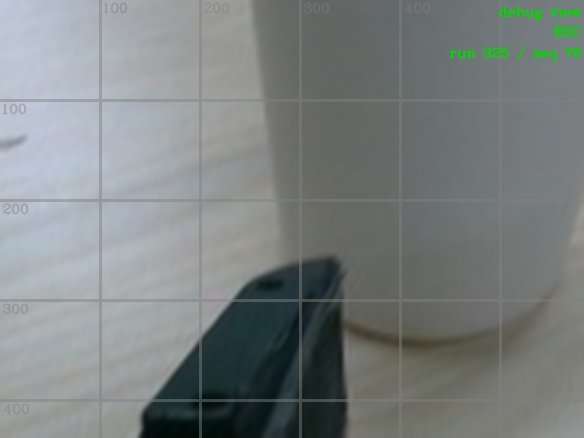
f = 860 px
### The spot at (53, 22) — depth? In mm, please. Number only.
307

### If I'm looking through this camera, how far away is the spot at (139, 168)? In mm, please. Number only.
246

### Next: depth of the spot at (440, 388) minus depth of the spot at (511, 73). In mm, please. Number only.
45

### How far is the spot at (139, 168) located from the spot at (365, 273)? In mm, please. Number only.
90

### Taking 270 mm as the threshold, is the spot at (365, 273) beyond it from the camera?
nope

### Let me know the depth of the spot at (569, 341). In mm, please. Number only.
189

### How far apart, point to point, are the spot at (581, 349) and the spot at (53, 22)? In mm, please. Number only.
206

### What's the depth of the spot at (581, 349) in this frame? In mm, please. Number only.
187

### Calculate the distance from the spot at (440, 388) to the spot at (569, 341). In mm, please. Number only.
33

